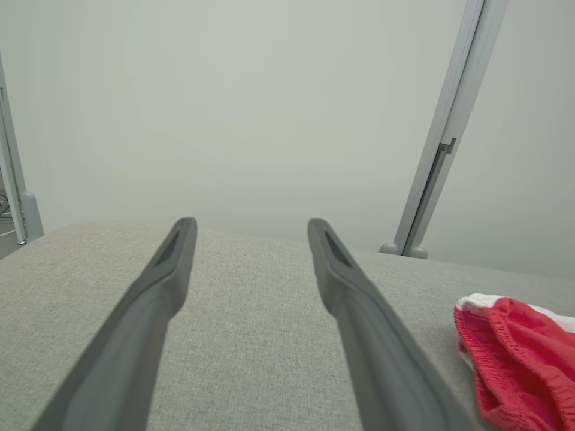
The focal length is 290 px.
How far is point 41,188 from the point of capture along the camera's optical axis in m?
0.751

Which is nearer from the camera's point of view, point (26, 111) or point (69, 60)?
point (69, 60)

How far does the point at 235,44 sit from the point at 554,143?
0.688 meters

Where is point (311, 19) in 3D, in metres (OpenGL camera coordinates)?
(0.047, 0.377, -0.558)

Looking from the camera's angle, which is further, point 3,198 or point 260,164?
point 3,198

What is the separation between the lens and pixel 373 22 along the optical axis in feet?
1.828

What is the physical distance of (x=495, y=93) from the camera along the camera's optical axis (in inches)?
23.64

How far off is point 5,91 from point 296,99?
2.358 feet

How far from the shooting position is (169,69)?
0.605 m

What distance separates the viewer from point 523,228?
72.0 cm

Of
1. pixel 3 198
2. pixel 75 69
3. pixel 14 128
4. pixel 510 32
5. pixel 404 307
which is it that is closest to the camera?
pixel 404 307

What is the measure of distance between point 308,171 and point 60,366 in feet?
1.864

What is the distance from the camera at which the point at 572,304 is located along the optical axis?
378 millimetres

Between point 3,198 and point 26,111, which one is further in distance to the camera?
point 3,198

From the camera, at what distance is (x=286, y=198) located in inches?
28.26

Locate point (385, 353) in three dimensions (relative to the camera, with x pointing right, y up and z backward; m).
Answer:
(0.020, -0.029, -0.064)

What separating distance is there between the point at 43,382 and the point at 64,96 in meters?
0.693

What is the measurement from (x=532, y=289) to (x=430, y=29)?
18.67 inches

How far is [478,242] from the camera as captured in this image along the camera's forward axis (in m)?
0.743

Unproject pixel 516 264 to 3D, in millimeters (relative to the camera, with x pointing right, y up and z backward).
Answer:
(557, -121, -760)

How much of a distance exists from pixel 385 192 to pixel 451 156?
0.153m

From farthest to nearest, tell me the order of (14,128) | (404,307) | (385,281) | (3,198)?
(3,198), (14,128), (385,281), (404,307)

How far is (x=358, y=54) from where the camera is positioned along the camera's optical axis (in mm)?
581
